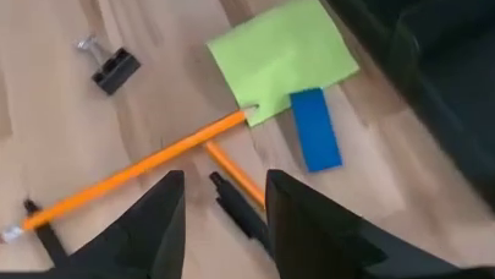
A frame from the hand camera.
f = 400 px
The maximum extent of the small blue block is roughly 4.8 cm.
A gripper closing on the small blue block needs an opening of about 1.9 cm.
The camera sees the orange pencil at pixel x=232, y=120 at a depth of 24.6 cm.
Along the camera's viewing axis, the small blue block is 23.7 cm out.
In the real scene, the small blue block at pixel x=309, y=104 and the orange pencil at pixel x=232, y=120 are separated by 4.7 cm, point to point.
